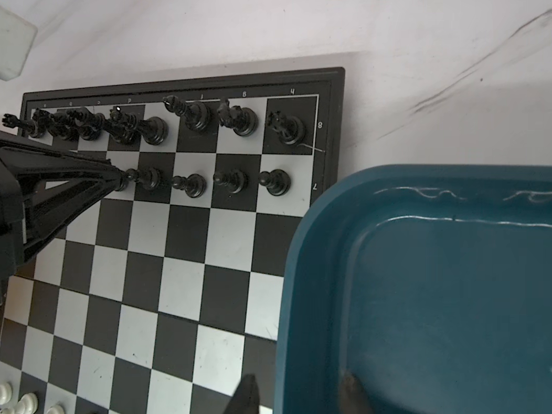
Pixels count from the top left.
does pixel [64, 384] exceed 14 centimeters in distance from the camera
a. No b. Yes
b
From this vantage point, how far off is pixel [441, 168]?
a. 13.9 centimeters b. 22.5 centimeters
a
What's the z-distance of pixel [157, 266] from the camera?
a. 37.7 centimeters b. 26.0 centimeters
b
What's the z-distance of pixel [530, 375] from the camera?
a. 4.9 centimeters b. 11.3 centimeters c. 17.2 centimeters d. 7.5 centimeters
c
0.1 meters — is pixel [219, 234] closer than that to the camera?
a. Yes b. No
b
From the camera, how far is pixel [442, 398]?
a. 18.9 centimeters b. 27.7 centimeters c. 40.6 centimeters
a
